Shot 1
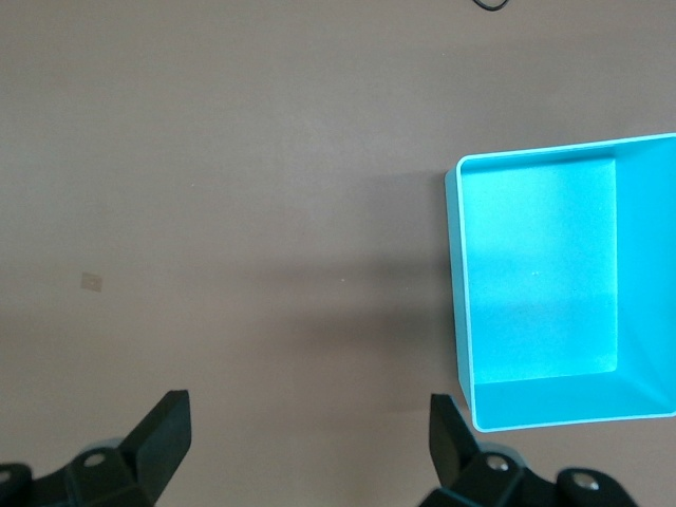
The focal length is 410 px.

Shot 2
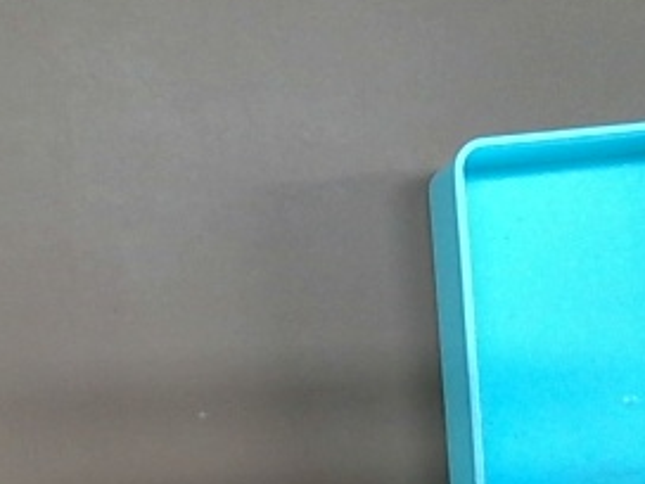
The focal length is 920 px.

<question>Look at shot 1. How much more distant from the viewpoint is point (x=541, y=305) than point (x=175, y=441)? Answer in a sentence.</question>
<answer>Point (x=541, y=305) is 413 mm farther back.</answer>
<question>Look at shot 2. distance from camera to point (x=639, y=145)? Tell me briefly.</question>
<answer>Roughly 534 mm from the viewpoint.</answer>
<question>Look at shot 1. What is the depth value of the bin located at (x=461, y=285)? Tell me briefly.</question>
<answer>About 475 mm from the camera.</answer>
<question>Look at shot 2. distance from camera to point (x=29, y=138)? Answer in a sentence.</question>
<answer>It's roughly 538 mm from the lens.</answer>
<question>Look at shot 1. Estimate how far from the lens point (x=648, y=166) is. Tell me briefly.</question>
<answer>Somewhere near 468 mm.</answer>
